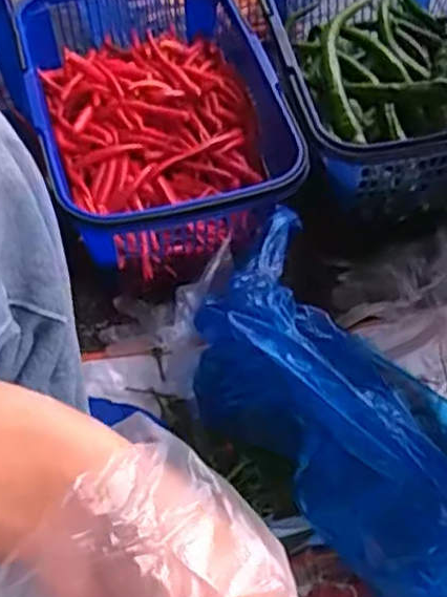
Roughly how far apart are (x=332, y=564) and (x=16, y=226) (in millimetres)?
445

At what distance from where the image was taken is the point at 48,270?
31.9 centimetres

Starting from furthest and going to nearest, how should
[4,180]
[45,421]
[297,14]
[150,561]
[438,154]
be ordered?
[297,14] > [438,154] > [4,180] > [45,421] > [150,561]

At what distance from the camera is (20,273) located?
31.8 centimetres

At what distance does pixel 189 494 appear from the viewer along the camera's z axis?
0.746ft

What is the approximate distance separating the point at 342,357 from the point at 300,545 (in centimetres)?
17.8

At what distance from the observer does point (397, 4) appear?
0.863m

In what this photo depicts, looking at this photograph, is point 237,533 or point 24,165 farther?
point 24,165

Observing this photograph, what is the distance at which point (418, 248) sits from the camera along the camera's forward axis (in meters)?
0.789

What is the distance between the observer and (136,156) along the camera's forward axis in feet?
2.456

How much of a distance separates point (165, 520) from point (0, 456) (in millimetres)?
55

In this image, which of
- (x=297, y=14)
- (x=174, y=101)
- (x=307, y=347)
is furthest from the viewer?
(x=297, y=14)

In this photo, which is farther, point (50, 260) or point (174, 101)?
point (174, 101)

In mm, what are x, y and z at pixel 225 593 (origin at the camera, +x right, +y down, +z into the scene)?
(0, 86, 211)

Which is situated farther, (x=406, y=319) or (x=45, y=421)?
(x=406, y=319)

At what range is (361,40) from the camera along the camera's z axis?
0.844 metres

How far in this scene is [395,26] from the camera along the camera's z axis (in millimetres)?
844

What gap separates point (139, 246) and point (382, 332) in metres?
0.252

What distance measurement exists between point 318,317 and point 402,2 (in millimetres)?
472

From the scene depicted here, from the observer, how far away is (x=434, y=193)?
75.7 cm

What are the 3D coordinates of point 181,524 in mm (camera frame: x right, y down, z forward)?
(-13, 68, 219)

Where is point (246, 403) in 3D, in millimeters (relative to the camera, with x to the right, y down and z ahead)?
(20, 95, 659)
